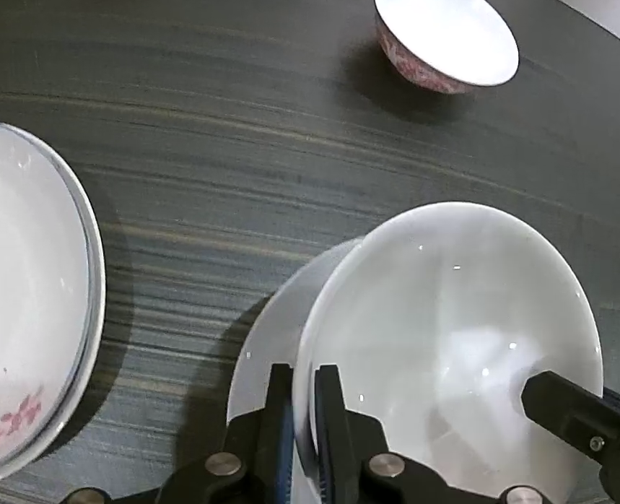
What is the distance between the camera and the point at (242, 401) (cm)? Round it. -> Roughly 15 centimeters
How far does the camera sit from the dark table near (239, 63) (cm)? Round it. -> Roughly 27 centimeters
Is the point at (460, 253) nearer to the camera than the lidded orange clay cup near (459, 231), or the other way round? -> No lidded orange clay cup visible
